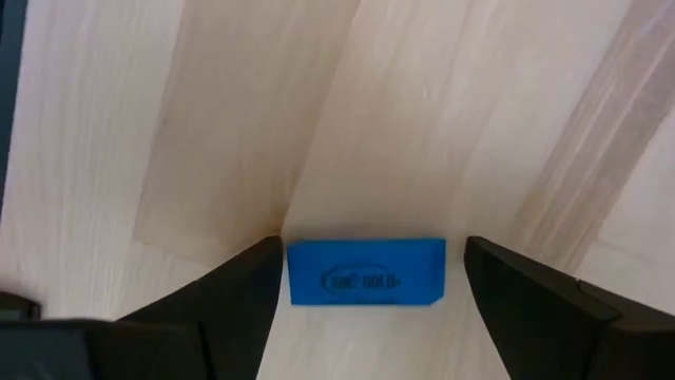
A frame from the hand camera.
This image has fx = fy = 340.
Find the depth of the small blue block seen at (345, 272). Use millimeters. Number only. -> 107
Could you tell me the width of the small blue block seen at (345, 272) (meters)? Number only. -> 0.021
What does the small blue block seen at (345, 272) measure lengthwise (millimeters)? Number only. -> 49
